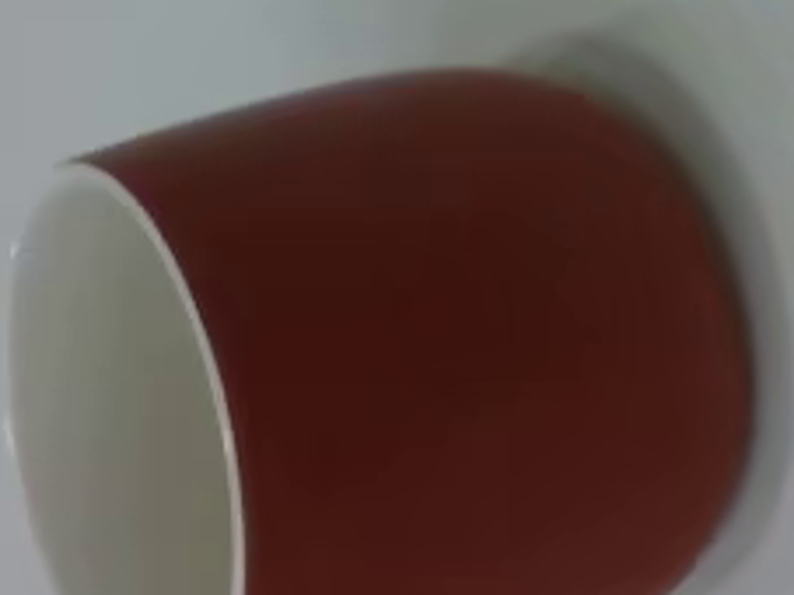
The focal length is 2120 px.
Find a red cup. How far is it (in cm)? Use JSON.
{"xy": [379, 358], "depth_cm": 27.8}
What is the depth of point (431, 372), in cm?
28.1
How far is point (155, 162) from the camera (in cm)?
28.8
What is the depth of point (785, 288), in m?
0.311
